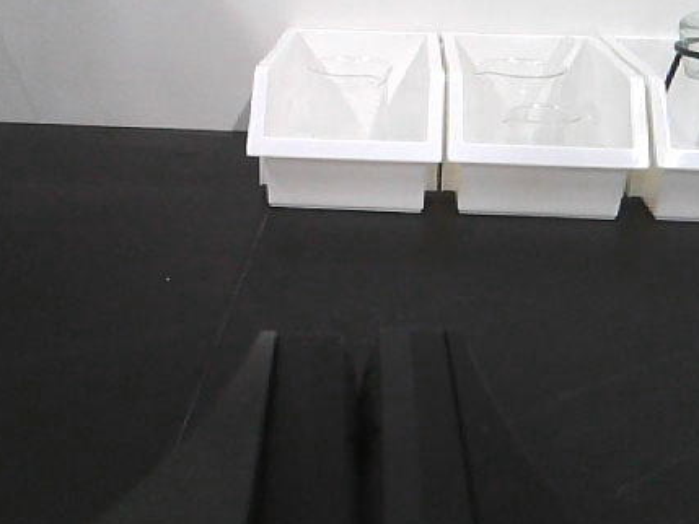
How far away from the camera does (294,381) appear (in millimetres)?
103

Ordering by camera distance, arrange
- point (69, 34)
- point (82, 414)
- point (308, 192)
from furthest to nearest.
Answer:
point (69, 34), point (308, 192), point (82, 414)

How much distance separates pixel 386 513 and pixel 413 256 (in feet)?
1.652

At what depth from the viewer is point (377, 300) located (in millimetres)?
523

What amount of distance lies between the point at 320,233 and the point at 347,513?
53.2cm

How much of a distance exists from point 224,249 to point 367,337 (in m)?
0.153

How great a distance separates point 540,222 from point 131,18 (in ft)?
1.488

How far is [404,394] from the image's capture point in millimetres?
96

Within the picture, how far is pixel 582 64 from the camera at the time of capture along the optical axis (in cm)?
74.4

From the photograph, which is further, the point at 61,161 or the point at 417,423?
the point at 61,161

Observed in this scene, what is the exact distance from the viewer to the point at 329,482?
0.282ft

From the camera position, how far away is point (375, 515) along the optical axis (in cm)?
8.0

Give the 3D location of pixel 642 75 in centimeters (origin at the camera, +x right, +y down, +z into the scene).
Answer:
(23.4, -14.9, 63.0)

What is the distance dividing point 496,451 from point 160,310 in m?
0.442

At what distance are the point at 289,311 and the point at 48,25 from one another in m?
0.476

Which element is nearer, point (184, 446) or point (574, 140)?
point (184, 446)

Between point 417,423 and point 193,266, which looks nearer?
point 417,423

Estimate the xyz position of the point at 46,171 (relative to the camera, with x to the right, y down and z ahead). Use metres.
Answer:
(-0.270, -0.081, 0.721)

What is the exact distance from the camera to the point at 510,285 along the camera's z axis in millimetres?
544

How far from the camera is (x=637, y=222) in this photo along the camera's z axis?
64.0 cm

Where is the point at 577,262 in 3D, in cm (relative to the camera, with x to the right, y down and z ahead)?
(16.3, 0.0, 57.6)

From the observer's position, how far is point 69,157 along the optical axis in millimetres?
754

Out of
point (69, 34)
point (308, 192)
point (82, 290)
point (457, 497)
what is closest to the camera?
point (457, 497)
